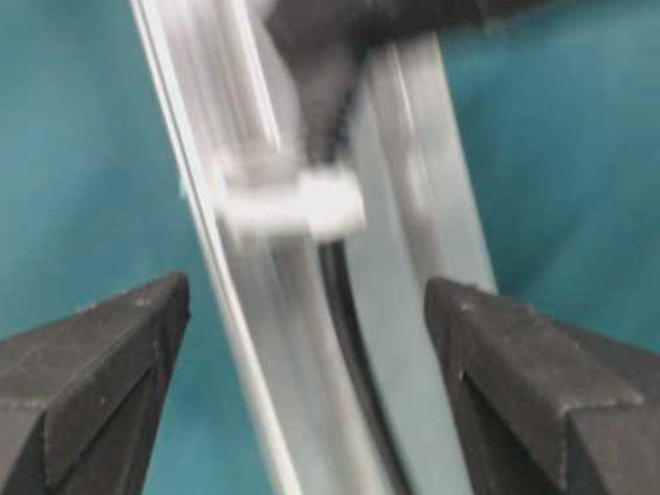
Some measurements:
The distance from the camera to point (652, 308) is 0.248 m.
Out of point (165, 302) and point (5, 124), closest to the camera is point (165, 302).
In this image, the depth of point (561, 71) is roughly 0.234 m.
